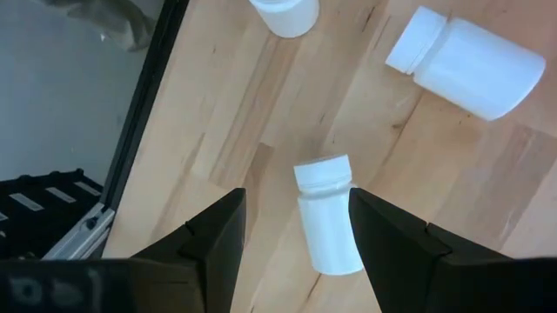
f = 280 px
pixel (130, 159) minus pixel (357, 141) depth - 0.051 m
true distance pixel (357, 141) to pixel (192, 249) - 0.162 m
pixel (219, 82) z distance from camera - 0.224 m
farther target (pixel (221, 102), pixel (192, 249)) - pixel (221, 102)
pixel (107, 242) depth value - 0.270 m
camera range to pixel (326, 16) - 0.200 m
dist pixel (107, 242) to pixel (219, 82) - 0.189 m
